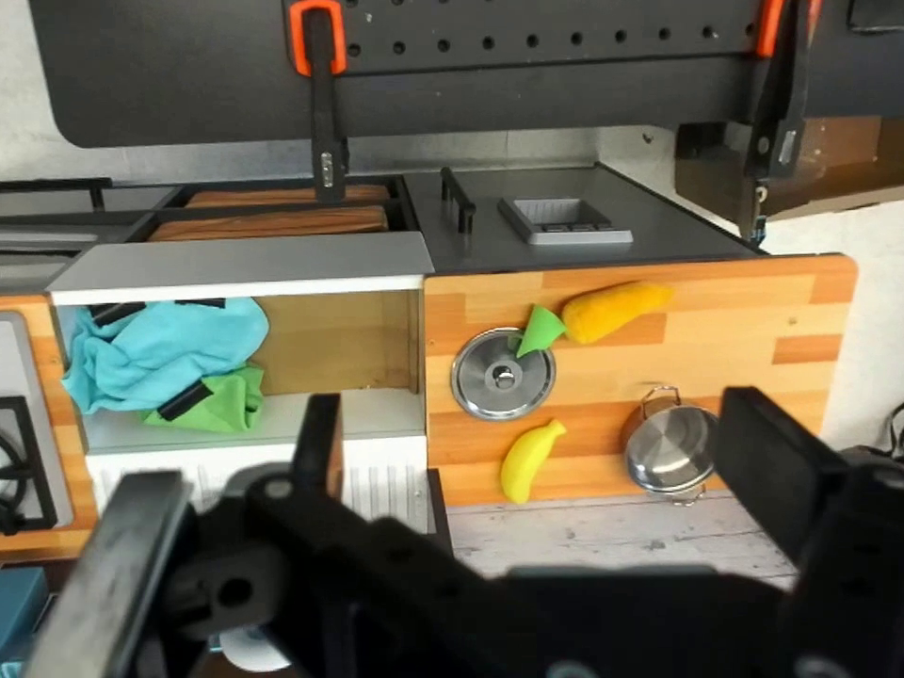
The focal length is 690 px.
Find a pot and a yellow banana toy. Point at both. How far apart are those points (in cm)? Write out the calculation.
Pot: pixel (669, 449), depth: about 69.7 cm
Yellow banana toy: pixel (530, 460), depth: about 69.0 cm
Difference across the image: about 14.1 cm
Depth difference = 69.7 - 69.0 = 0.7 cm
Total distance = sqrt(difference across the image^2 + depth difference^2) = sqrt(14.1^2 + 0.7^2) = 14.1 cm
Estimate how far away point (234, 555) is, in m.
0.107
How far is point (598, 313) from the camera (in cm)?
63.2
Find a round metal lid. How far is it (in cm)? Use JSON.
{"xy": [502, 374], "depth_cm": 66.3}
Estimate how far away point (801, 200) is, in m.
1.004
